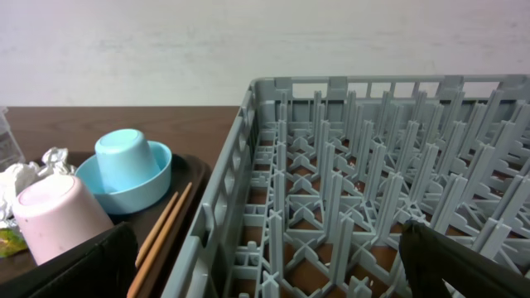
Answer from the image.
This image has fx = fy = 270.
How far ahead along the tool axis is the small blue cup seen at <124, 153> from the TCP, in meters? Looks like 0.202 meters.
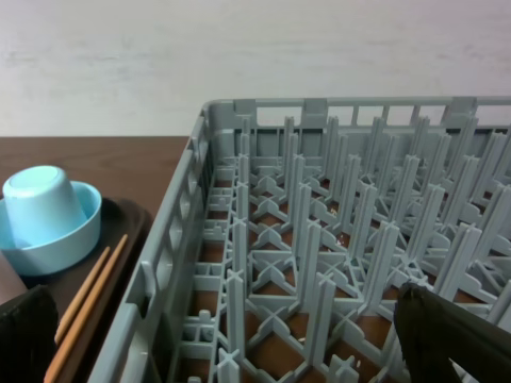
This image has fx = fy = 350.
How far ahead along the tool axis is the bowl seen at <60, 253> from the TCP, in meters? Looks like 0.202 meters.
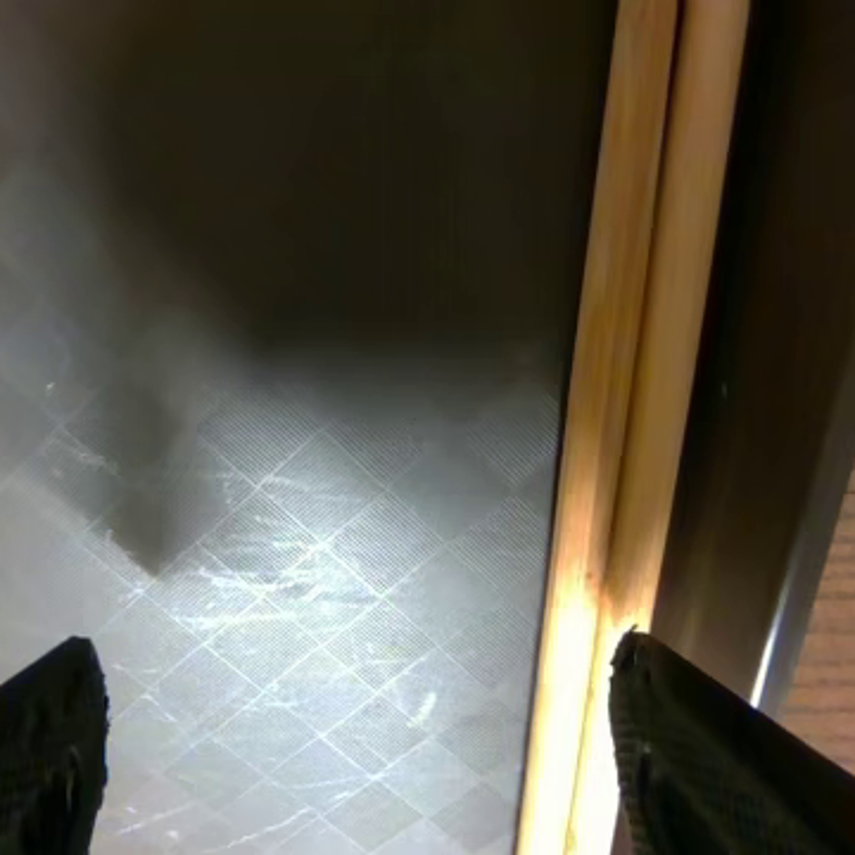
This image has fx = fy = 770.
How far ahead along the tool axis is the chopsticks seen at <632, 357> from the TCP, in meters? Looks like 0.020 meters.
